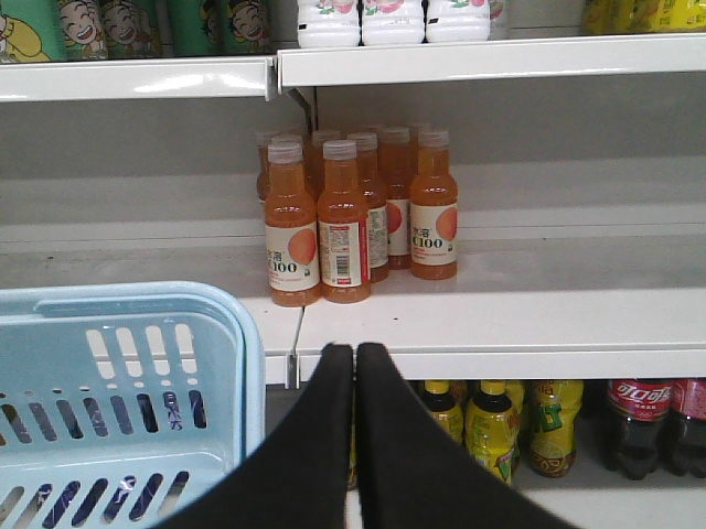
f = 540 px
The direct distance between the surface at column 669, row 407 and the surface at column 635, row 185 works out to 13 in.
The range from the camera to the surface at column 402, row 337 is 23 in.
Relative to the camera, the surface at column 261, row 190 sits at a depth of 30 in.
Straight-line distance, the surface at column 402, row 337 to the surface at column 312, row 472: 21 in.
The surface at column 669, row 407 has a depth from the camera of 30 in.
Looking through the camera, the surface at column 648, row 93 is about 32 in away.
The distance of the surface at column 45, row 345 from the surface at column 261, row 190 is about 18 in.
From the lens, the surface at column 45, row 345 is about 13 in away.
